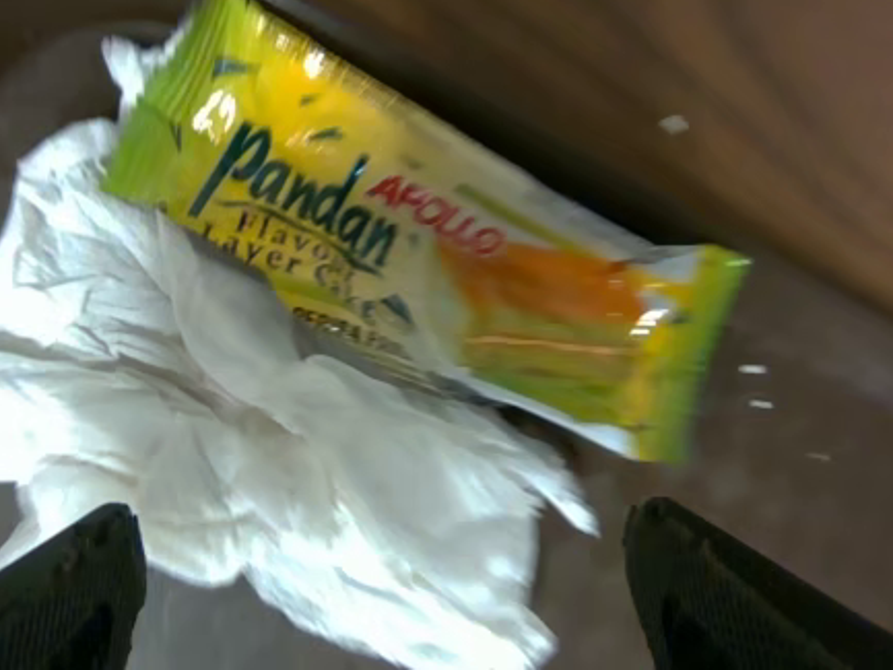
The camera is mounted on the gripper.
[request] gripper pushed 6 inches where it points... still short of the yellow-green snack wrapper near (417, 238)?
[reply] nope
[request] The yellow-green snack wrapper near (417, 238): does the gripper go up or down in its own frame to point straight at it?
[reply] up
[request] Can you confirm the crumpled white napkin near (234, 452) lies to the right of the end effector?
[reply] nope
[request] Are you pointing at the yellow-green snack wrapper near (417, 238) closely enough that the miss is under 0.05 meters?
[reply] yep
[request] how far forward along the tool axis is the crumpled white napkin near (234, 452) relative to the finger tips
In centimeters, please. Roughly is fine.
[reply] ~3 centimeters
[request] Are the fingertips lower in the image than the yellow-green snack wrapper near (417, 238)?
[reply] yep
